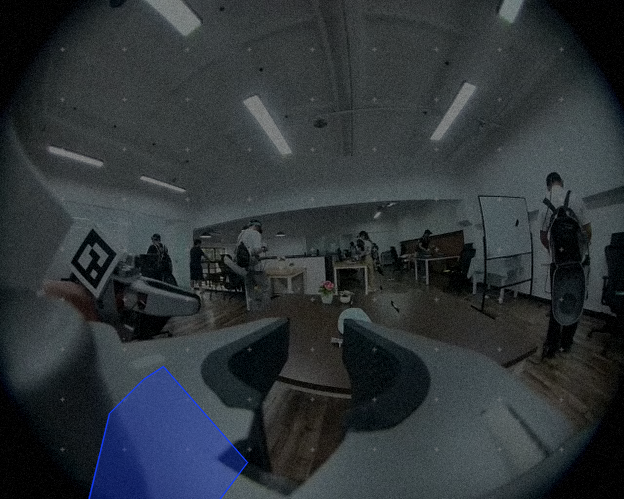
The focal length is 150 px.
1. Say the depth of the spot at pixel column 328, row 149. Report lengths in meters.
3.0 meters.
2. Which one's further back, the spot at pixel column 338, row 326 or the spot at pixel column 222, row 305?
The spot at pixel column 222, row 305.
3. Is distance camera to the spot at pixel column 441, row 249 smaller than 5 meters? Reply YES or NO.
YES.
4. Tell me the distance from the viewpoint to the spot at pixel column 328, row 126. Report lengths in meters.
2.3 meters.
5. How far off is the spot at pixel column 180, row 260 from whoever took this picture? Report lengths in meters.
3.6 meters.
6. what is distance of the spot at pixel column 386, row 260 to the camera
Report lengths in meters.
5.2 meters.
